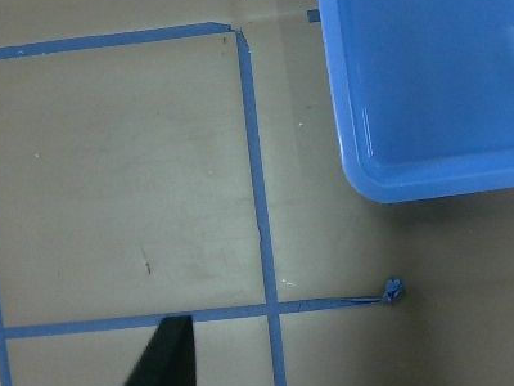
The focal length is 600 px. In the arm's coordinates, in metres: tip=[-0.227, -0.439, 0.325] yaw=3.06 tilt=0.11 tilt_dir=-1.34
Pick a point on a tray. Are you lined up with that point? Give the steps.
Tray: at (433, 119)
Where the gripper would land: (366, 176)
Error right in the image ≈ 0.056 m
Error up in the image ≈ 0.042 m
Image right, in the arm's axes = (cos(yaw), sin(yaw)) = (cos(3.06), sin(3.06)) = (-0.997, 0.082)
Image up, in the arm's axes = (-sin(yaw), cos(yaw)) = (-0.082, -0.997)
Move = error right × image right + error up × image up = 0.056 × (-0.997, 0.082) + 0.042 × (-0.082, -0.997) = (-0.059, -0.037) m
New position = tip + move = (-0.227, -0.439) + (-0.059, -0.037) = (-0.286, -0.476) m
Distance to move = √((-0.059)² + (-0.037)²) = 0.070 m
Lined up (within 0.02 m)? 0.070 ≥ 0.02, so no
